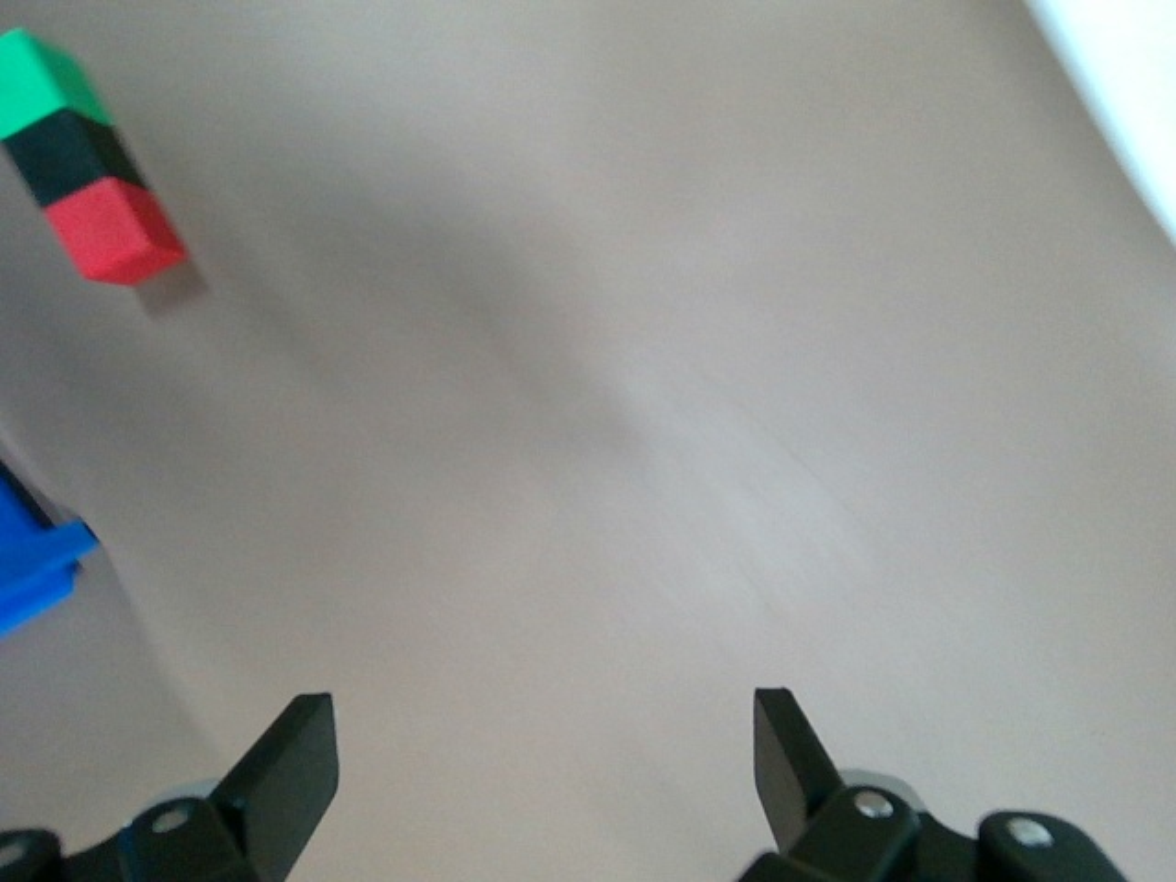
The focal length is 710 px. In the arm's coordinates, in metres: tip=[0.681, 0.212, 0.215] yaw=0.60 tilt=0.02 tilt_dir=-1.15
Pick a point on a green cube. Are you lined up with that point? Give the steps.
Green cube: at (43, 81)
Where the gripper would land: (569, 502)
Error right in the picture: about -0.226 m
Error up in the picture: about 0.199 m
Picture right, in the arm's axes = (cos(yaw), sin(yaw)) = (cos(0.60), sin(0.60)) = (0.825, 0.565)
Picture up, in the arm's axes = (-sin(yaw), cos(yaw)) = (-0.565, 0.825)
Move = error right * picture right + error up * picture up = -0.226 * (0.825, 0.565) + 0.199 * (-0.565, 0.825) = (-0.299, 0.036) m
Goal = tip + move = (0.681, 0.212) + (-0.299, 0.036) = (0.382, 0.248) m
Length of the move = sqrt((-0.299)^2 + 0.036^2) = 0.301 m
Lined up (within 0.02 m)? 0.301 >= 0.02, so no
